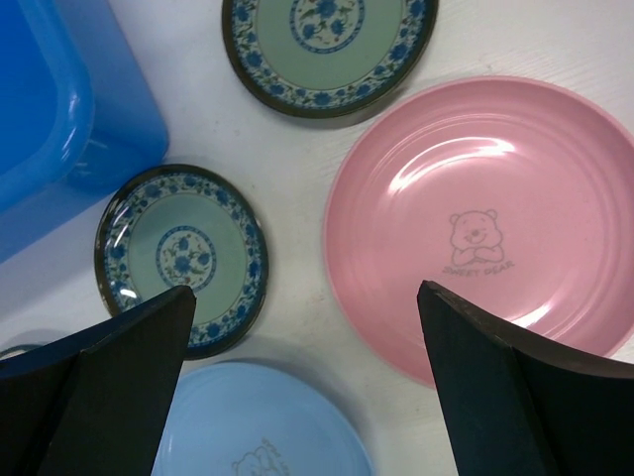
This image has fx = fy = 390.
quick one: does the pink plate at (489, 188) move right or left to get to the small teal patterned plate at (176, 227)?
left
If the gripper moves 6 cm forward, will its fingertips overshoot the pink plate at (489, 188)? Yes or no?
no
